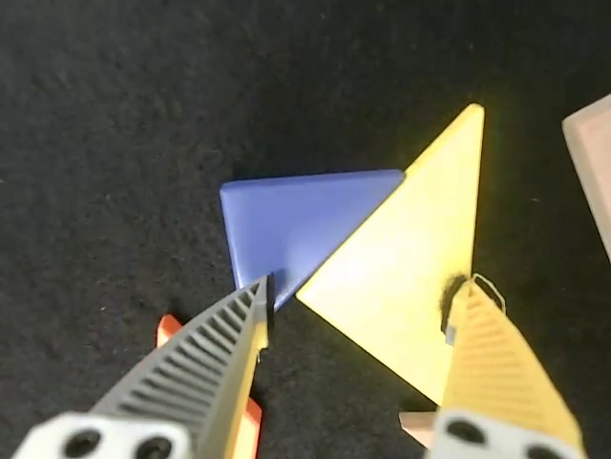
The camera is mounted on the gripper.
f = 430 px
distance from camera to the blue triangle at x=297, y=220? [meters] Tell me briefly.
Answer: The camera is 0.121 meters from the blue triangle at x=297, y=220.
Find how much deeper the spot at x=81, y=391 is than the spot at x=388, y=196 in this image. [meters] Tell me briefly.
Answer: 0.037 meters farther.
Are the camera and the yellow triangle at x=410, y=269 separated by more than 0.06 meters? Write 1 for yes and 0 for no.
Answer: 1
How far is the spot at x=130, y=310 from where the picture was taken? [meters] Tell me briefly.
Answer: The camera is 0.143 meters from the spot at x=130, y=310.
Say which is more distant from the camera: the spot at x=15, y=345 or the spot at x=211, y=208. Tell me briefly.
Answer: My answer is the spot at x=15, y=345.
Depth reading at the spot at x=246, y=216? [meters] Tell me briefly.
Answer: Roughly 0.121 meters.
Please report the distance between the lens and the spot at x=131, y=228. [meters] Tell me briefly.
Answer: Estimated at 0.133 meters.
